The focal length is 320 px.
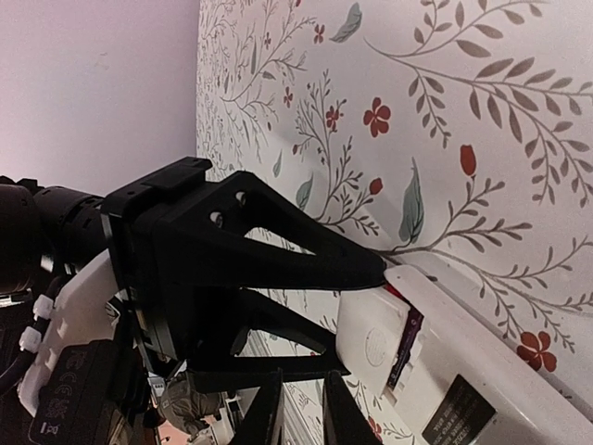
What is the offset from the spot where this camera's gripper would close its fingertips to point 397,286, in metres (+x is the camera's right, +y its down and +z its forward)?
(0.034, -0.030, 0.013)

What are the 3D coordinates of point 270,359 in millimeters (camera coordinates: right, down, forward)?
(-13, 64, 136)

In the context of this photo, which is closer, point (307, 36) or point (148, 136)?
point (307, 36)

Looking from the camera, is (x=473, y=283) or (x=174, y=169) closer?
(x=473, y=283)

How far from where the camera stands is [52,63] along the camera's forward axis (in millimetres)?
459

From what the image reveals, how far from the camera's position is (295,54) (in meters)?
0.181

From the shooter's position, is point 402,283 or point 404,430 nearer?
point 402,283

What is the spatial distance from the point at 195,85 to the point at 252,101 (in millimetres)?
422

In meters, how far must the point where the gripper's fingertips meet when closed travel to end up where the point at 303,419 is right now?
0.224

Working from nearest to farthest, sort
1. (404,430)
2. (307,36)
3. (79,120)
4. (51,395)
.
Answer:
(51,395), (404,430), (307,36), (79,120)

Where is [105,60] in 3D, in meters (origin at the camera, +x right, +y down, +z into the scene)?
(-0.397, -0.330, 0.510)

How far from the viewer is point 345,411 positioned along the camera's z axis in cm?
6.7

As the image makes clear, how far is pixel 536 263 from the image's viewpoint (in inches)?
2.74

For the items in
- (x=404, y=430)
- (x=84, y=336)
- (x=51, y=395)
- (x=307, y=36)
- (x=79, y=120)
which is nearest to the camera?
(x=51, y=395)

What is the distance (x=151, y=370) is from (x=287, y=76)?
19.3 centimetres

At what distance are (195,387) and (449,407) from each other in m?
0.111

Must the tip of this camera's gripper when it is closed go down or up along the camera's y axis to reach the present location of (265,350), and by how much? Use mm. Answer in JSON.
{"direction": "down", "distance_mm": 100}

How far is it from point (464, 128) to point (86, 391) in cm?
13.4

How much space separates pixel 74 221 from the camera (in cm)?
13.5

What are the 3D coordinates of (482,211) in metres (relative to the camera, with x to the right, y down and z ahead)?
(0.056, -0.003, 0.085)

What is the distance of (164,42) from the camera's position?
1.766ft

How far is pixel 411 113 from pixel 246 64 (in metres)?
0.215

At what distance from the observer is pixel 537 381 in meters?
0.062

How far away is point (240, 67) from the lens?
0.944 ft

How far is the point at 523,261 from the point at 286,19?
19.6cm

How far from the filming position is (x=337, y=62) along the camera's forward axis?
0.465 feet

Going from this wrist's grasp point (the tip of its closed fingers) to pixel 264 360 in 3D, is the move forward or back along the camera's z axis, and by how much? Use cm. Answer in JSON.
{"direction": "forward", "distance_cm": 4.3}
